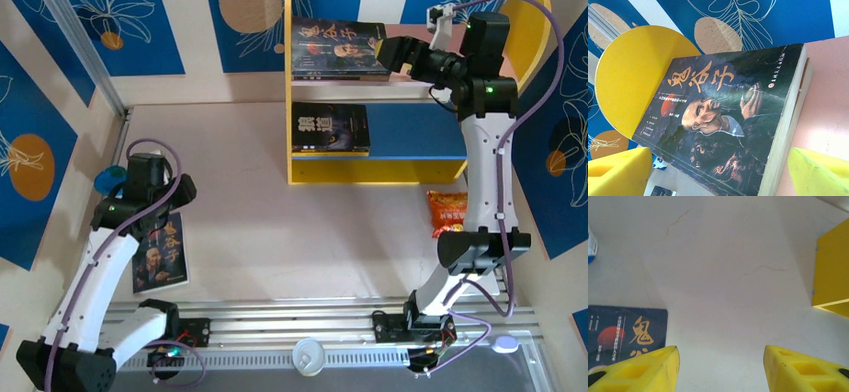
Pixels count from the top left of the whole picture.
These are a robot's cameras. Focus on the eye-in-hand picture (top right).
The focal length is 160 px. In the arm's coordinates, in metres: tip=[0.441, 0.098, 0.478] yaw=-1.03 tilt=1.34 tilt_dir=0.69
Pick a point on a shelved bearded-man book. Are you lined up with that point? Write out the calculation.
Shelved bearded-man book: pixel (727, 118)
Spot straight below the gripper: (742, 173)
Error right in the image ≈ -0.008 m
Error up in the image ≈ 0.049 m
Image right, in the arm's axes = (cos(yaw), sin(yaw)) = (cos(-1.03), sin(-1.03)) = (0.515, -0.857)
Image up, in the arm's axes = (-sin(yaw), cos(yaw)) = (0.857, 0.515)
Move = error right × image right + error up × image up = -0.008 × (0.515, -0.857) + 0.049 × (0.857, 0.515) = (0.038, 0.032) m
Target = tip + move = (0.441, 0.098) + (0.038, 0.032) = (0.479, 0.130) m
Distance to move = √(0.038² + 0.032²) = 0.050 m
Lined up (within 0.02 m)? 0.050 ≥ 0.02, so no
